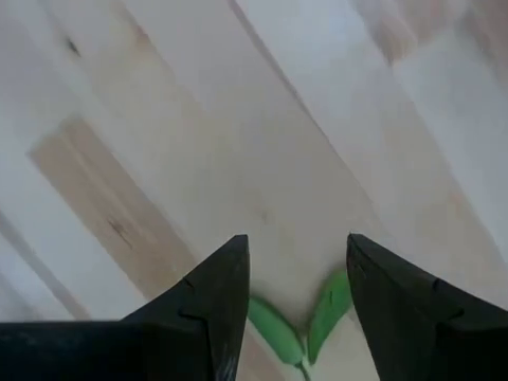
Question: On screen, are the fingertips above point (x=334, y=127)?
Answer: No.

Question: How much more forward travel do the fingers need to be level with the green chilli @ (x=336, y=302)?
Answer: The green chilli @ (x=336, y=302): 5.9 cm.

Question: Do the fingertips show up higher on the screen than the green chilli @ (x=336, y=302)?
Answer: Yes.

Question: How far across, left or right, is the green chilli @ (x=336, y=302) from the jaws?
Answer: Around 2.8 cm to the right.

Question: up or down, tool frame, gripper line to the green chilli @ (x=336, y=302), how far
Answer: Should be 6.7 cm down.

